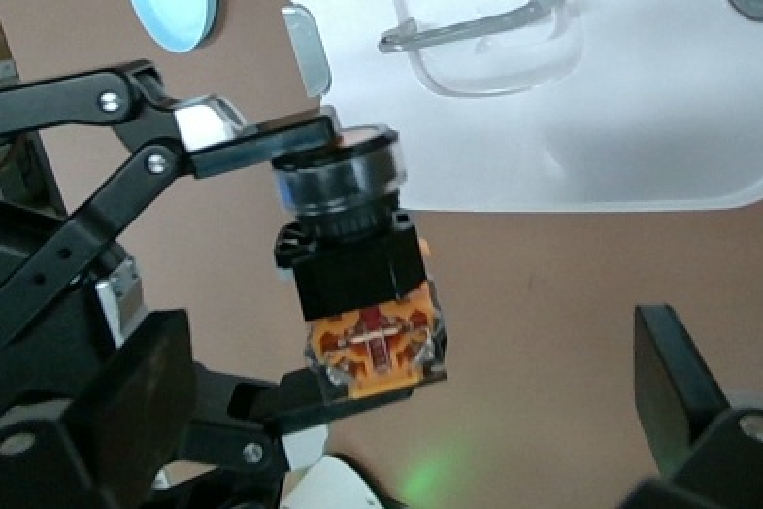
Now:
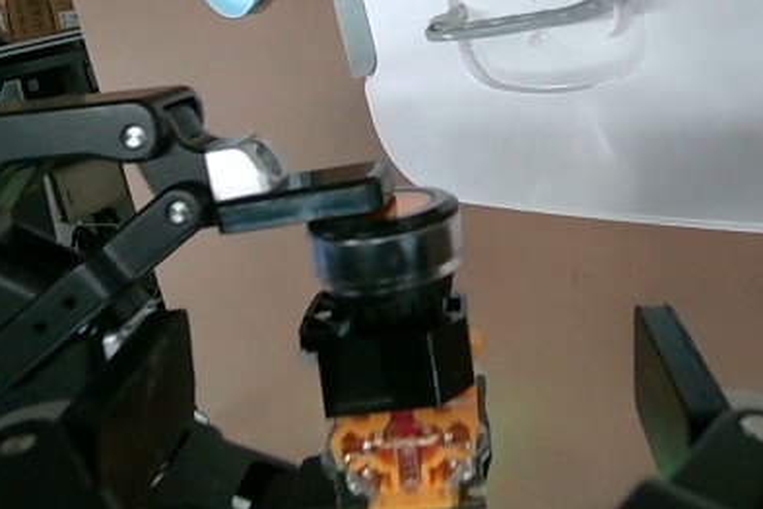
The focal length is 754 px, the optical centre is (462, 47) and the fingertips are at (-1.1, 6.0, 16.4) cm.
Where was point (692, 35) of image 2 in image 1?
[623, 32]
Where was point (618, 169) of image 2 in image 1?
[563, 163]
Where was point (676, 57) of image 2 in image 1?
[610, 53]
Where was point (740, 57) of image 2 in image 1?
[667, 48]
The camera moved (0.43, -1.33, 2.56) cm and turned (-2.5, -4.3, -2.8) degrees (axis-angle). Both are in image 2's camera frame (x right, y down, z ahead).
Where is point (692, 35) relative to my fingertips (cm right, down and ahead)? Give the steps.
Same point in image 1: (623, 32)
Lens distortion: small
With the camera's turn undone = (623, 32) rotated by (2.5, 4.3, 2.8) degrees = (685, 8)
Parallax in y = 8 - 35 = -27 px
Pixels from centre = 8 - 47 = -39 px
Depth = (focal length * move down - pixels from centre * move ahead) / parallax = (754 * (-1.33) - (-39) * 2.56) / (-27) = (-1002.82 - (-99.84)) / (-27) = -902.98 / (-27) = 33.4 cm
Right of the camera = (x - centre x) * depth / focal length = (692 - 462) * 33.4 / 754 = 10.2 cm
Down from the camera = (y - centre y) * depth / focal length = (35 - 47) * 33.4 / 754 = -0.5 cm
Offset = (right, down, depth) - fingertips = (10.2, -0.5, 33.4) - (-1.1, 6.0, 16.4) = (11.3, -6.5, 17.0) cm
Would closing now pinch that exact spot? no
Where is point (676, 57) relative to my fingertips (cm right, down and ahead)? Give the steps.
Same point in image 1: (610, 53)
Lens distortion: small
With the camera's turn undone = (610, 53) rotated by (2.5, 4.3, 2.8) degrees = (670, 29)
Parallax in y = 29 - 57 = -28 px
Pixels from centre = 29 - 47 = -18 px
Depth = (focal length * move down - pixels from centre * move ahead) / parallax = (754 * (-1.33) - (-18) * 2.56) / (-28) = (-1002.82 - (-46.08)) / (-28) = -956.74 / (-28) = 34.2 cm
Right of the camera = (x - centre x) * depth / focal length = (676 - 462) * 34.2 / 754 = 9.7 cm
Down from the camera = (y - centre y) * depth / focal length = (57 - 47) * 34.2 / 754 = 0.5 cm
Offset = (right, down, depth) - fingertips = (9.7, 0.5, 34.2) - (-1.1, 6.0, 16.4) = (10.8, -5.5, 17.8) cm
Would closing now pinch that exact spot? no
